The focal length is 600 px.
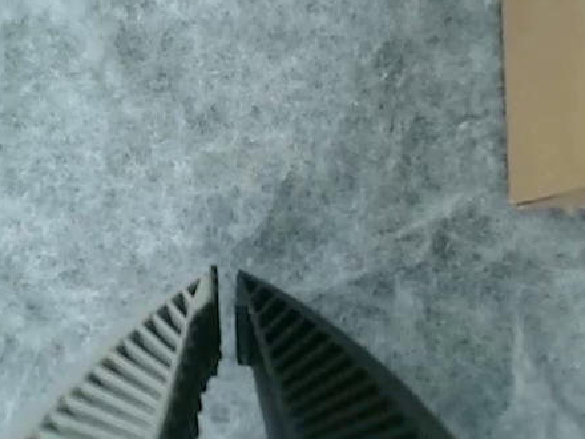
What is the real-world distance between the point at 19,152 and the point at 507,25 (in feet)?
0.410

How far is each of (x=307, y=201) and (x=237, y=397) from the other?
0.167 ft

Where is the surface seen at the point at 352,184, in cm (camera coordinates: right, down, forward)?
(1.5, -0.9, 15.2)

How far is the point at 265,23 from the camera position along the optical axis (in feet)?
0.504

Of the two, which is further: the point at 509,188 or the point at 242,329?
the point at 509,188

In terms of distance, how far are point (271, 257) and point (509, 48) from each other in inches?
3.09

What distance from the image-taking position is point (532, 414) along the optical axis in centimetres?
15.1

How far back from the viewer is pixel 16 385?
143 millimetres

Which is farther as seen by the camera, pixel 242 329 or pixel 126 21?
pixel 126 21

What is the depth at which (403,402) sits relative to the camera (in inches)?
3.51

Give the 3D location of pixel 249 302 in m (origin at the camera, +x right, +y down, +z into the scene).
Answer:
(-0.009, 0.016, 0.118)

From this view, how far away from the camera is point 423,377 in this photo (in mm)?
150

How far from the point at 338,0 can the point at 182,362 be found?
0.336ft

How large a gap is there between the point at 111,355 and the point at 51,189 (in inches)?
2.47

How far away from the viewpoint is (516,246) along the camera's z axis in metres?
0.154

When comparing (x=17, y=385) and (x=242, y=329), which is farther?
(x=17, y=385)

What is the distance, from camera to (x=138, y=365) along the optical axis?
10.0cm

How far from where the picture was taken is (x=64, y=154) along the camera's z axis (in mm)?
147

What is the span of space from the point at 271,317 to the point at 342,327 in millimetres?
37

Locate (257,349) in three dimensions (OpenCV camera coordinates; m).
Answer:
(-0.006, 0.023, 0.108)

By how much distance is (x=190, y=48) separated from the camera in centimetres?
15.2
